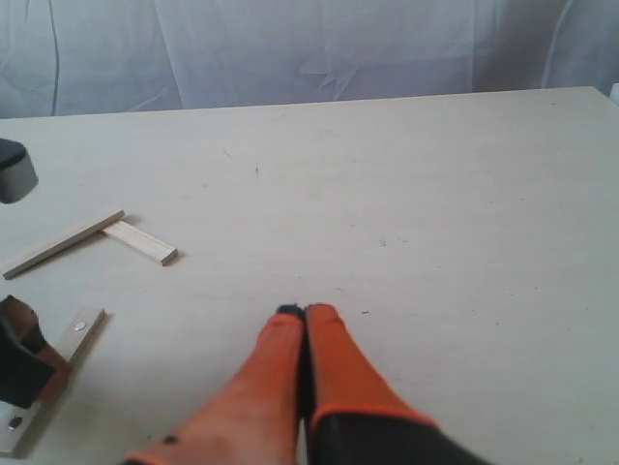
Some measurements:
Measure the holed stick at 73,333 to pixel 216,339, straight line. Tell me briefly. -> Around 10.8 cm.
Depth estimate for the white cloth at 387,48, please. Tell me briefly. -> 72.1 cm.
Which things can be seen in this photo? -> Wooden sticks, orange-and-black gripper fingers, dark rounded parts at the left edge, pale tabletop, whitish cloth backdrop
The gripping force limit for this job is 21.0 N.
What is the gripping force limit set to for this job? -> The gripping force limit is 21.0 N.
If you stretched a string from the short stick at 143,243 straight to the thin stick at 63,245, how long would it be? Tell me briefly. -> Approximately 7.3 cm.
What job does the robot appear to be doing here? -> Handling small wooden sticks
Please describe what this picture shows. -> Orange and black gripper fingers reach over a pale tabletop with a few light wooden sticks on the left and a whitish cloth hanging behind.
